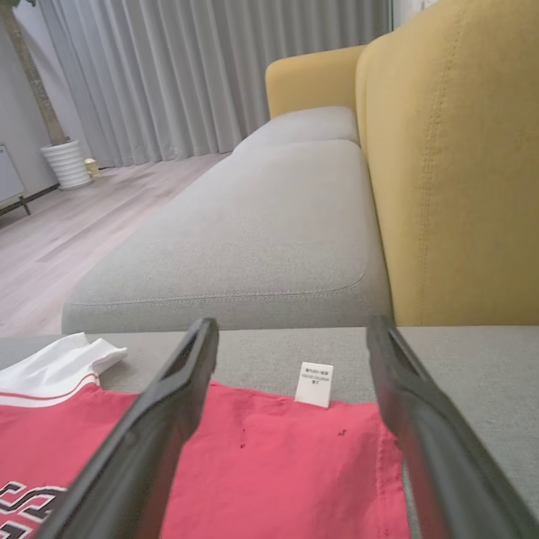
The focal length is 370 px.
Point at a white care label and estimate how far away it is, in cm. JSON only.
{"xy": [314, 373], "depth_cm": 28.5}
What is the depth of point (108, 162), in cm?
383.0
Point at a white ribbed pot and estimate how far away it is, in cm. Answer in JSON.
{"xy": [65, 158], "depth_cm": 308.0}
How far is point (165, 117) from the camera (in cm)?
353.2
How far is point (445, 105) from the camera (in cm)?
35.3
